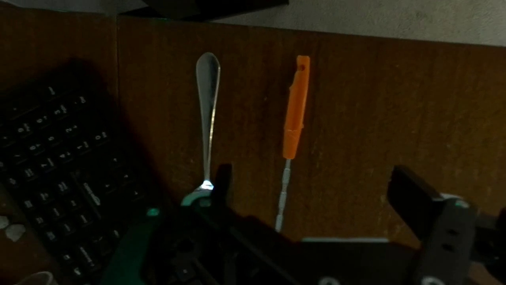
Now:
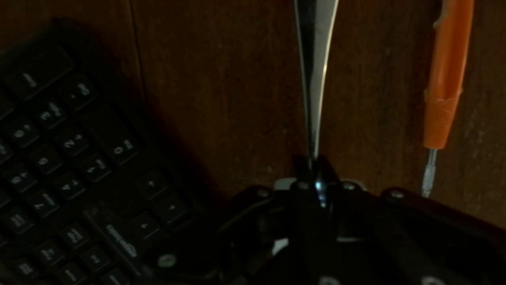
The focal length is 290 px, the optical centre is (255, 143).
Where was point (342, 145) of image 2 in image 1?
[237, 151]
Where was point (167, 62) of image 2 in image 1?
[134, 89]
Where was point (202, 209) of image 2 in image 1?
[145, 179]
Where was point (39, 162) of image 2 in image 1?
[48, 138]
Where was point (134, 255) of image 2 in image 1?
[98, 203]
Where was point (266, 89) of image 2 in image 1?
[193, 111]
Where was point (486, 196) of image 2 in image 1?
[325, 193]
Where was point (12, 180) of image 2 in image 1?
[30, 147]
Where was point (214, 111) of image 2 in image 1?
[160, 121]
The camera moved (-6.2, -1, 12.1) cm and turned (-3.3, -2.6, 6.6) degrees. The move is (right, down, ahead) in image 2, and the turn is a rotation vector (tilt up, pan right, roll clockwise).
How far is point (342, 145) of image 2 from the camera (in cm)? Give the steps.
In image 1: (237, 151)
Lens distortion: small
Corrected for the turn = (237, 151) rotated by (3.3, 2.6, -6.6) degrees = (250, 136)
Parallax in x = 250 - 342 = -92 px
Pixels from centre = 250 - 255 = -5 px
Depth = (focal length * move right - pixels from centre * move ahead) / parallax = (290 * (-6.2) - (-5) * 12.1) / (-92) = (-1798 - (-60.5)) / (-92) = -1737.5 / (-92) = 18.9 cm
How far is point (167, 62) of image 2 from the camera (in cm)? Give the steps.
In image 1: (134, 89)
Lens distortion: small
Corrected for the turn = (134, 89) rotated by (3.3, 2.6, -6.6) degrees = (142, 86)
Parallax in x = 142 - 167 = -25 px
Pixels from centre = 142 - 255 = -113 px
Depth = (focal length * move right - pixels from centre * move ahead) / parallax = (290 * (-6.2) - (-113) * 12.1) / (-25) = (-1798 - (-1367.3)) / (-25) = -430.7 / (-25) = 17.2 cm
